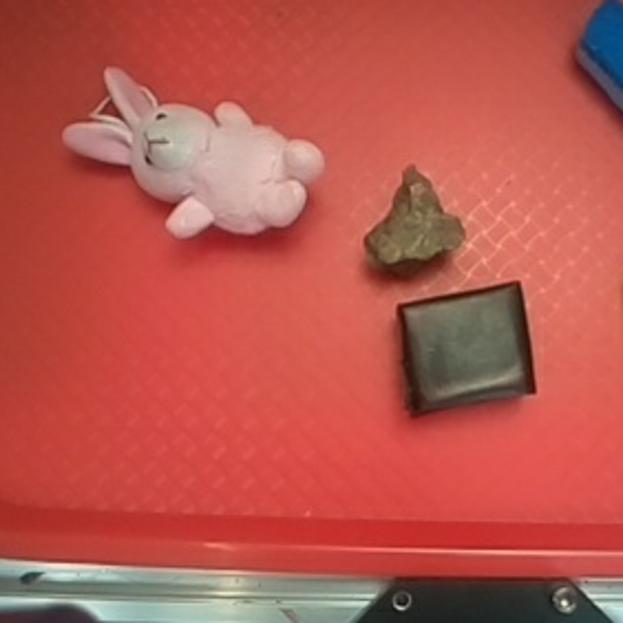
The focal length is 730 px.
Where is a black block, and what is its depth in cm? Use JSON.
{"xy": [469, 347], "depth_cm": 26.4}
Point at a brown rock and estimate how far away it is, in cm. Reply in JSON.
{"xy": [414, 222], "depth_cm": 27.4}
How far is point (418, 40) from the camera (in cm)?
29.6
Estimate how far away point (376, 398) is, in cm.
28.4
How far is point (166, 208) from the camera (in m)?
0.29
